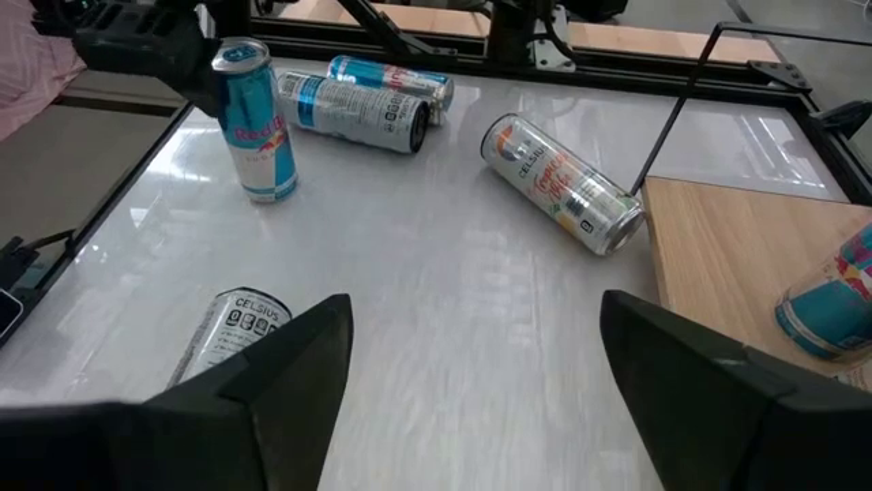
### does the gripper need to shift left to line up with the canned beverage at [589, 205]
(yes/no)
No

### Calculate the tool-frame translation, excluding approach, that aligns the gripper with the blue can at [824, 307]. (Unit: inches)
Right: 9.0 inches / down: 3.0 inches

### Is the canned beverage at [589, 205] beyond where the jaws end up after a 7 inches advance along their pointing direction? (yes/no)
Yes

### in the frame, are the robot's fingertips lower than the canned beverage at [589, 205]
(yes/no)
Yes

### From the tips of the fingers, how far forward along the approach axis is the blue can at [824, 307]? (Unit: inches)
5.5 inches

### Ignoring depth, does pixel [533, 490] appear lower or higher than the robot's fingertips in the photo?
Lower

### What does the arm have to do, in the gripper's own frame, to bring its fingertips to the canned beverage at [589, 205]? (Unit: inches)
Right: 4.6 inches / down: 1.7 inches / forward: 10.1 inches

